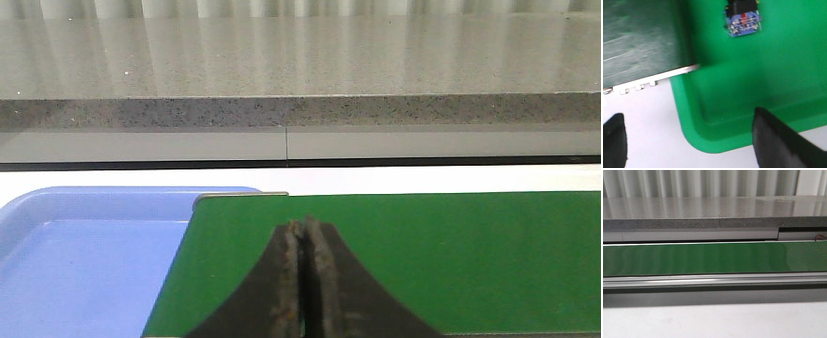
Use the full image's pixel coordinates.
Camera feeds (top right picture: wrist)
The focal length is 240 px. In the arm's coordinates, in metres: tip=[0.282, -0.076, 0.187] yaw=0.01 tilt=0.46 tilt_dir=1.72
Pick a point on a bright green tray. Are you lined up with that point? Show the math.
Bright green tray: pixel (788, 74)
Where the gripper would land: (700, 102)
Error right in the picture ≈ 0.106 m
Error up in the picture ≈ 0.032 m
Picture right, in the arm's axes = (cos(yaw), sin(yaw)) = (cos(0.01), sin(0.01)) = (1.000, 0.010)
Picture up, in the arm's axes = (-sin(yaw), cos(yaw)) = (-0.010, 1.000)
Move = error right × picture right + error up × picture up = 0.106 × (1.000, 0.010) + 0.032 × (-0.010, 1.000) = (0.106, 0.033) m
Target = tip + move = (0.282, -0.076) + (0.106, 0.033) = (0.388, -0.043) m
Length of the move = √(0.106² + 0.033²) = 0.111 m
Lined up (within 0.02 m)? 0.111 ≥ 0.02, so no
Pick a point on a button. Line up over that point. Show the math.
Button: pixel (739, 1)
Where the gripper would land: (700, 102)
Error right in the picture ≈ 0.047 m
Error up in the picture ≈ 0.114 m
Picture right, in the arm's axes = (cos(yaw), sin(yaw)) = (cos(0.01), sin(0.01)) = (1.000, 0.010)
Picture up, in the arm's axes = (-sin(yaw), cos(yaw)) = (-0.010, 1.000)
Move = error right × picture right + error up × picture up = 0.047 × (1.000, 0.010) + 0.114 × (-0.010, 1.000) = (0.046, 0.114) m
Target = tip + move = (0.282, -0.076) + (0.046, 0.114) = (0.328, 0.038) m
Length of the move = √(0.046² + 0.114²) = 0.123 m
Already lined up (within 0.02 m)? 0.123 ≥ 0.02, so no
